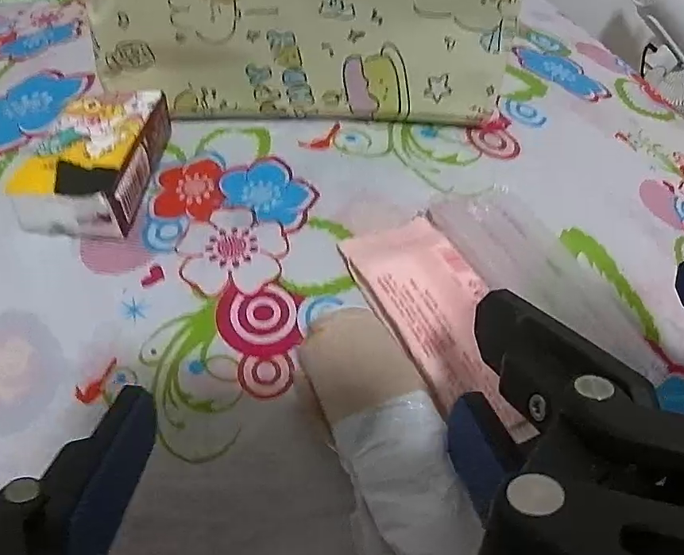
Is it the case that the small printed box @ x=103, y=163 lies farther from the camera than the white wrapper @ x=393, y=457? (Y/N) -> Y.
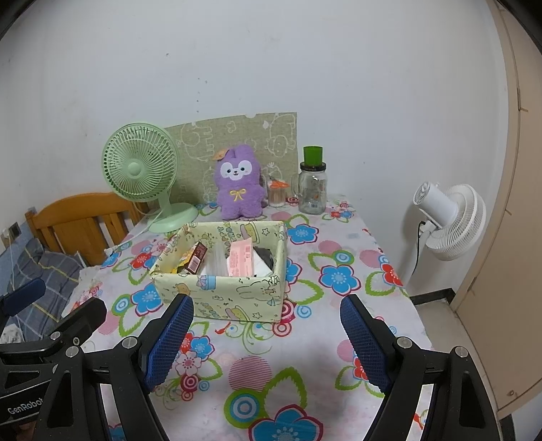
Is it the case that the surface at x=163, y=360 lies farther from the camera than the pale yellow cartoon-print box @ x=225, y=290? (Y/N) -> N.
